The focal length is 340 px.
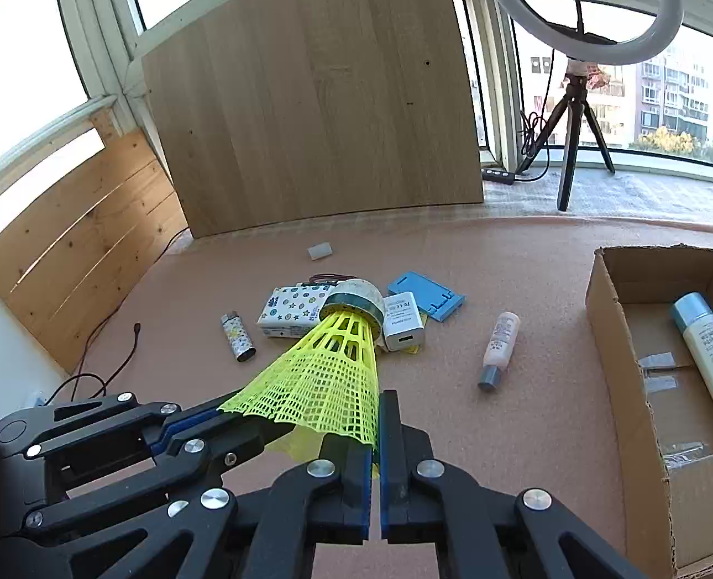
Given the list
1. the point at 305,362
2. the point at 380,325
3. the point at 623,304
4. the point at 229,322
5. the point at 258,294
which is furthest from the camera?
the point at 258,294

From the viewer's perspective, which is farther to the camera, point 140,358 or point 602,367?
point 140,358

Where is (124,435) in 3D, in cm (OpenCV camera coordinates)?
(-8.7, 5.1, 9.6)

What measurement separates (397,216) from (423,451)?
0.421 meters

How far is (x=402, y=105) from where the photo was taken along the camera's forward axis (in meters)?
0.413

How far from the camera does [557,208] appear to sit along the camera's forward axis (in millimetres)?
400

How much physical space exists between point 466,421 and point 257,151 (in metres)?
0.493

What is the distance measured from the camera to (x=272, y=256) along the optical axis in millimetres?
490

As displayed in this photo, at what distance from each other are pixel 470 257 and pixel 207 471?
34.5 centimetres

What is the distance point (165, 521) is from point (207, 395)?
0.298 metres

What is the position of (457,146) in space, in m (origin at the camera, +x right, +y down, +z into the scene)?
(0.134, -0.196, 0.421)

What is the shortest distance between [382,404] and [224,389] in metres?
0.264

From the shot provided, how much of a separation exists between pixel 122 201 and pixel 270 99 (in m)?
0.373

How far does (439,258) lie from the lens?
38.0 centimetres

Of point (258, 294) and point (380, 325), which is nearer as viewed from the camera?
point (380, 325)

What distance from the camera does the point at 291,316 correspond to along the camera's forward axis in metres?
0.333

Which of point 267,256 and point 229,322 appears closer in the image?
point 229,322

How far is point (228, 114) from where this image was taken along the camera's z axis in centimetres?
48.6

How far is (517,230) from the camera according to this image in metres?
0.383

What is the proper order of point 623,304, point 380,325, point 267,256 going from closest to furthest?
point 380,325 → point 623,304 → point 267,256

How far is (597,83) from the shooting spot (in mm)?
329

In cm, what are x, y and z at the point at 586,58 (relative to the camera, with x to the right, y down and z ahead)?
(28.8, -30.9, 28.9)

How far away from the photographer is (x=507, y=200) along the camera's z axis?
44.4 centimetres
